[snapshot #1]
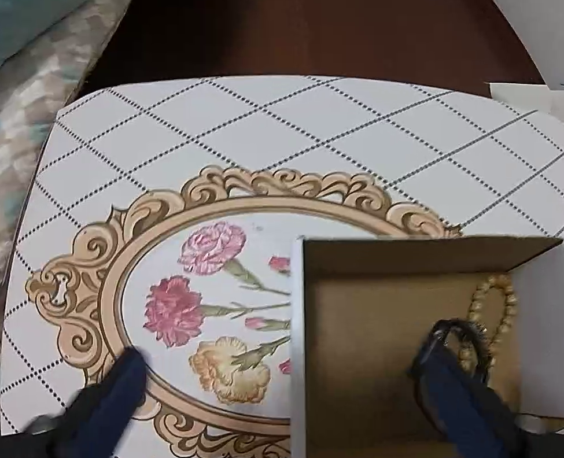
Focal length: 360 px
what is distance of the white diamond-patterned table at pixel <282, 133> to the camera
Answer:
284 millimeters
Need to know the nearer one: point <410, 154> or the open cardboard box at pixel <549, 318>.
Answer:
the open cardboard box at pixel <549, 318>
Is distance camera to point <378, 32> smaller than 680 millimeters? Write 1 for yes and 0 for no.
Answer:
0
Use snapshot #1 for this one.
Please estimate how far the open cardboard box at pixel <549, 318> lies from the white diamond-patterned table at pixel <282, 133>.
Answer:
247 millimeters
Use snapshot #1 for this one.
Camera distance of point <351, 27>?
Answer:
977 millimeters
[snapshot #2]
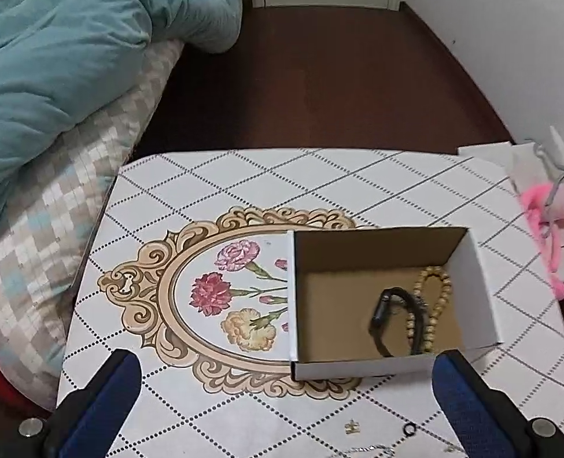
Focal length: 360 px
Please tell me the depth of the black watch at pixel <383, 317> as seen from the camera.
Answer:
305 millimeters
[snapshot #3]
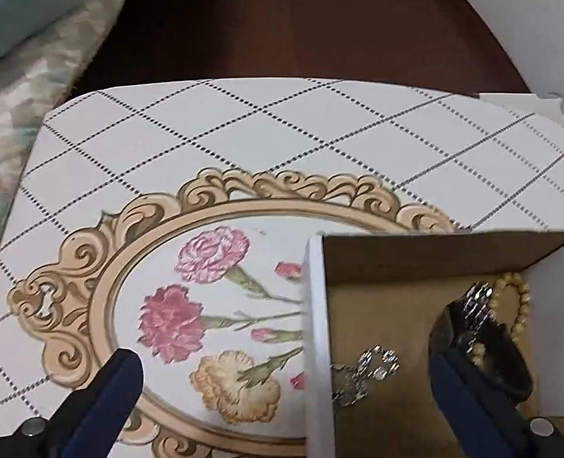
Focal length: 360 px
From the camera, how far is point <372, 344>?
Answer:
205 millimeters
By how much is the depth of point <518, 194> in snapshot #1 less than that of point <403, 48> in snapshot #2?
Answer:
1305 millimeters
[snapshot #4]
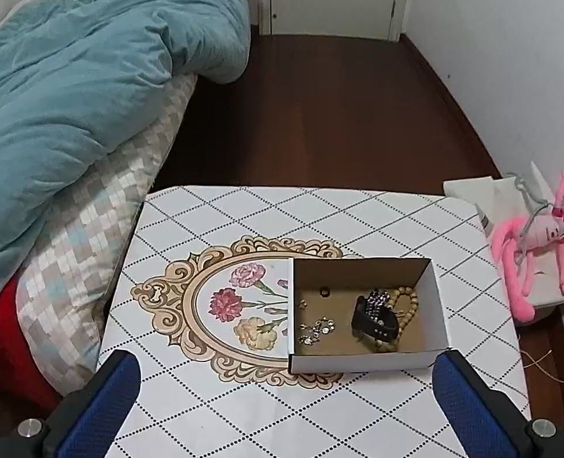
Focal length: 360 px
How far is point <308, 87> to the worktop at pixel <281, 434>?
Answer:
1595 millimeters
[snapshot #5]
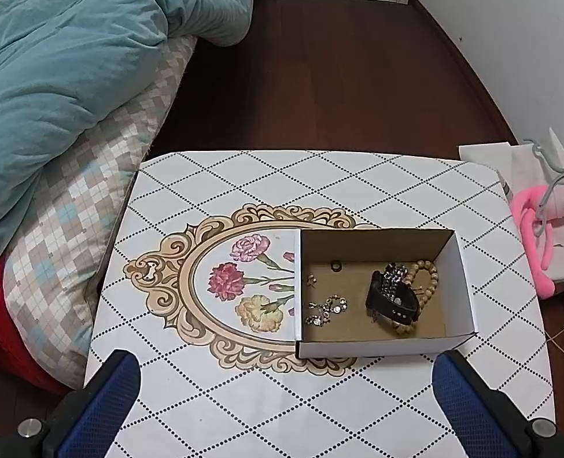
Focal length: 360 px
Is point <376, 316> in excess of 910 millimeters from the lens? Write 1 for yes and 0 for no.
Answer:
0
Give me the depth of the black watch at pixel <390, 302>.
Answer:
336 millimeters
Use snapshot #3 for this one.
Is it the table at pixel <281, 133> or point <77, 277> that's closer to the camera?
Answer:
point <77, 277>
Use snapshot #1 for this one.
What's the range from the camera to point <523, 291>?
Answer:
217 millimeters
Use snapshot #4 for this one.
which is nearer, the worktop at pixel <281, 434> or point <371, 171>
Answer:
the worktop at pixel <281, 434>
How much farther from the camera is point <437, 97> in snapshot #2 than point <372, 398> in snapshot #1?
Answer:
1103 millimeters
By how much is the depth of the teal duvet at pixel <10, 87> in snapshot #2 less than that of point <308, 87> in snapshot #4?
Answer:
1300 millimeters
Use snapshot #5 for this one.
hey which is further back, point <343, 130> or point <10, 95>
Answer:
point <343, 130>
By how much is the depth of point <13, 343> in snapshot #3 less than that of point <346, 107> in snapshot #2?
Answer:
1066 millimeters
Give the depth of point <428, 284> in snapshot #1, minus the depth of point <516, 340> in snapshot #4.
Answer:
-171 millimeters
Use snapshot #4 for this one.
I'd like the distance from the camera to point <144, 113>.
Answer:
611 millimeters
